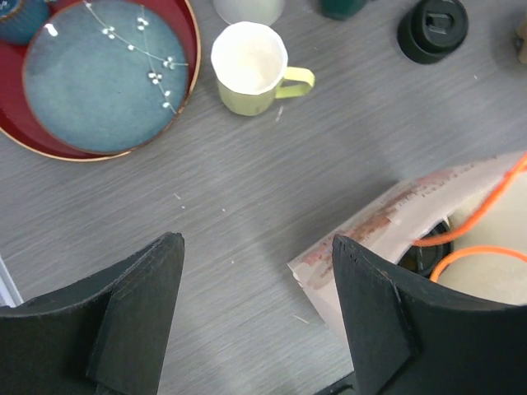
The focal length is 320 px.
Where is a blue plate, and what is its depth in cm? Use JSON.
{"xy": [107, 69], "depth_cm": 43.5}
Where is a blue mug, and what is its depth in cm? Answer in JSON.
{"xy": [22, 16], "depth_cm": 39.1}
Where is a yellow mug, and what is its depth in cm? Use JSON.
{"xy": [249, 53], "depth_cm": 36.2}
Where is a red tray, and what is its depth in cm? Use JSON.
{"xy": [19, 125], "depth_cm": 43.1}
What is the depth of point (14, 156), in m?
0.43
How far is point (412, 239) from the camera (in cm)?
20.4
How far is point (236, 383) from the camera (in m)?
0.44
